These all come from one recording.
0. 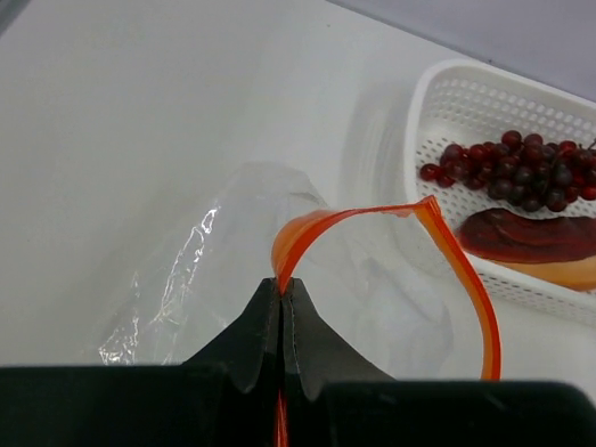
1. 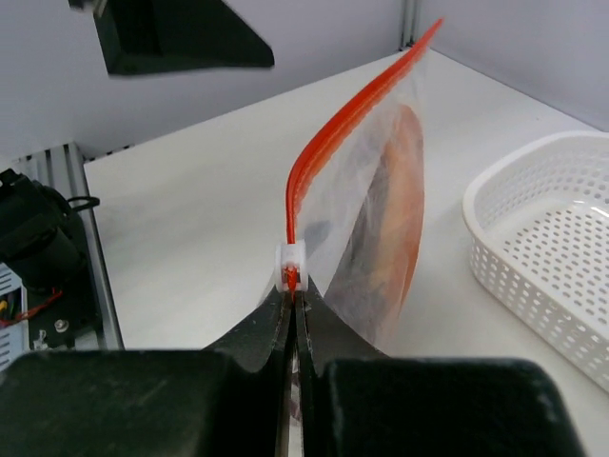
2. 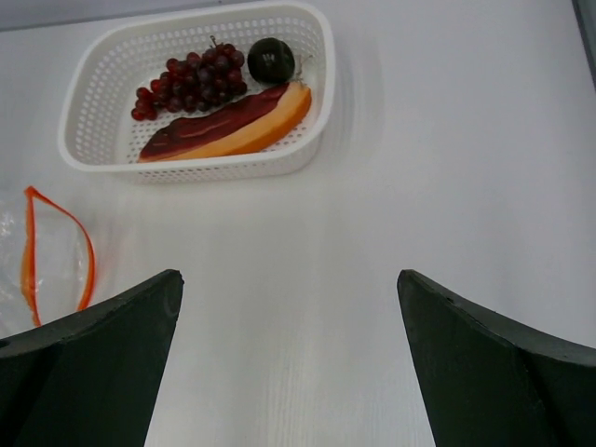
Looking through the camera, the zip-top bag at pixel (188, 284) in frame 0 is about 38.7 centimetres away.
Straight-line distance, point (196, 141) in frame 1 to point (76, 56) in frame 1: 21.7 centimetres.
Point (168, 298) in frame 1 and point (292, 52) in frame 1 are 54.7 centimetres apart.
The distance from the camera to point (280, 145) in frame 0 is 47.6 centimetres.
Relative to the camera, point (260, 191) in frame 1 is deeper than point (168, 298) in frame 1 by 10.6 centimetres.
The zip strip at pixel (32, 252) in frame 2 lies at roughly 50.1 centimetres from the camera.
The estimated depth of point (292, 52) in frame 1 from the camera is 73.0 centimetres.
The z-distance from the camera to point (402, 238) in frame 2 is 42.3 centimetres.
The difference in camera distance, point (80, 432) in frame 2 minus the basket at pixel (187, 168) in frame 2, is -33.4 centimetres.
